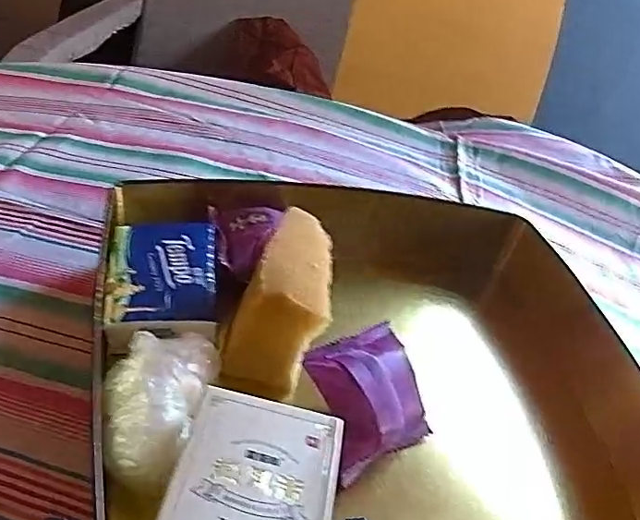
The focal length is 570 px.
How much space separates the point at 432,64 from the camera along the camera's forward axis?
3.298 ft

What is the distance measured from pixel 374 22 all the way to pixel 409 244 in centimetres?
74.1

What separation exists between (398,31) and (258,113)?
573 millimetres

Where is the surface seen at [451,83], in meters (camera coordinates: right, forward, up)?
(0.253, 1.017, 0.335)

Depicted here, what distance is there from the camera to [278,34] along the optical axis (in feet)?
3.149

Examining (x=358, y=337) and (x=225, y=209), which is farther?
(x=225, y=209)

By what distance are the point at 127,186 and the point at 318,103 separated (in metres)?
0.322

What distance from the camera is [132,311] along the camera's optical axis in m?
0.249

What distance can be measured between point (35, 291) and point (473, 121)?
54.3cm

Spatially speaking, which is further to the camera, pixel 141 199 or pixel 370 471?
pixel 141 199

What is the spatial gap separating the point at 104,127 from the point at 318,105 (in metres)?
0.220

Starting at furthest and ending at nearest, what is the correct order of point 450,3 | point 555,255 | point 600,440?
point 450,3 > point 555,255 > point 600,440

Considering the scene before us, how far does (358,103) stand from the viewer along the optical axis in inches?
41.09

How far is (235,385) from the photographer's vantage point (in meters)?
0.247

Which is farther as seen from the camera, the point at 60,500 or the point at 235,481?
the point at 60,500

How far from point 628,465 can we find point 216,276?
0.251 m

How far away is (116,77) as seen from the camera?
0.539 m

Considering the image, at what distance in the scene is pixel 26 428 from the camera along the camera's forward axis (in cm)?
21.5

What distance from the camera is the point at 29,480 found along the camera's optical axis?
19.5cm

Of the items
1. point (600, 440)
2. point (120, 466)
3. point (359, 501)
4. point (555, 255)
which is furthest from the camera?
point (555, 255)

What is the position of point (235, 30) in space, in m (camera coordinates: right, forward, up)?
(-0.133, 0.976, 0.426)

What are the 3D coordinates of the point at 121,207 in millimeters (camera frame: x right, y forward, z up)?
(-107, 299, 31)

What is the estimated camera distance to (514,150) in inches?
23.17
